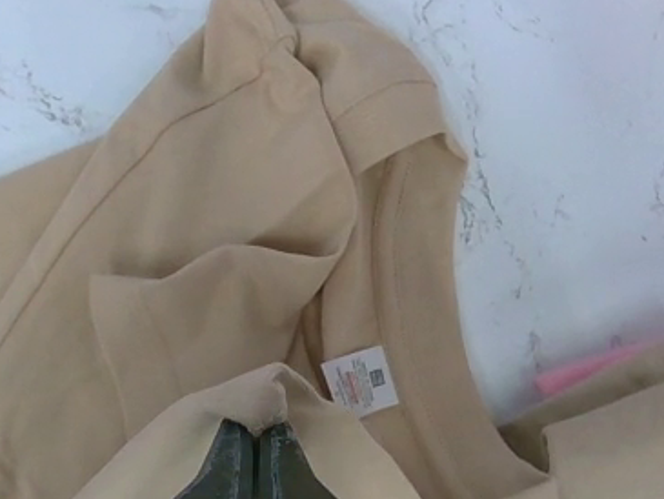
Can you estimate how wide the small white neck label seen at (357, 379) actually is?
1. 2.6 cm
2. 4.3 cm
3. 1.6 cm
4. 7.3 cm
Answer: 1
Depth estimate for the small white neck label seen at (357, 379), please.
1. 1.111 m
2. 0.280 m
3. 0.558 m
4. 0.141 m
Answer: 2
